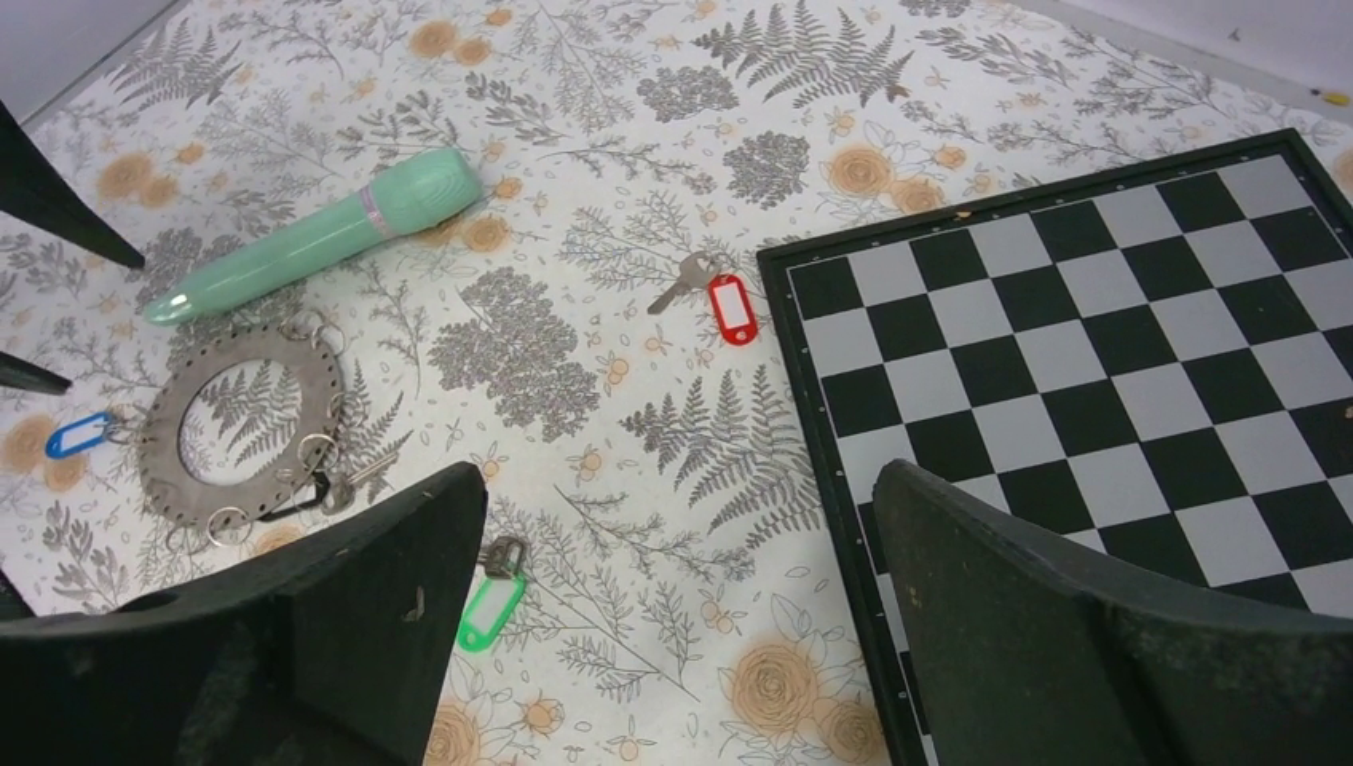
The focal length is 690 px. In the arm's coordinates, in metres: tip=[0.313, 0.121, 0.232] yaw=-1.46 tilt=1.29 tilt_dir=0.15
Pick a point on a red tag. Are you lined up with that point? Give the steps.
Red tag: at (729, 302)
Spot straight below the gripper: (744, 601)
Gap right in the picture ≈ -0.003 m
Gap up in the picture ≈ 0.174 m
Picture right, in the arm's axes = (cos(yaw), sin(yaw)) = (cos(-1.46), sin(-1.46)) = (0.111, -0.994)
Picture up, in the arm's axes = (-sin(yaw), cos(yaw)) = (0.994, 0.111)
Move = gap right · picture right + gap up · picture up = -0.003 · (0.111, -0.994) + 0.174 · (0.994, 0.111) = (0.173, 0.022) m
Target = tip + move = (0.313, 0.121) + (0.173, 0.022) = (0.486, 0.143) m
Distance to move = √(0.173² + 0.022²) = 0.174 m
Lined up (within 0.02 m)? 0.174 ≥ 0.02, so no
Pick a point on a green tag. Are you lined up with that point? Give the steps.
Green tag: at (495, 599)
Spot straight below the gripper: (744, 601)
Gap right in the picture ≈ -0.135 m
Gap up in the picture ≈ 0.003 m
Picture right, in the arm's axes = (cos(yaw), sin(yaw)) = (cos(-1.46), sin(-1.46)) = (0.111, -0.994)
Picture up, in the arm's axes = (-sin(yaw), cos(yaw)) = (0.994, 0.111)
Move = gap right · picture right + gap up · picture up = -0.135 · (0.111, -0.994) + 0.003 · (0.994, 0.111) = (-0.012, 0.135) m
Target = tip + move = (0.313, 0.121) + (-0.012, 0.135) = (0.301, 0.256) m
Distance to move = √((-0.012)² + 0.135²) = 0.136 m
Lined up (within 0.02 m)? 0.136 ≥ 0.02, so no
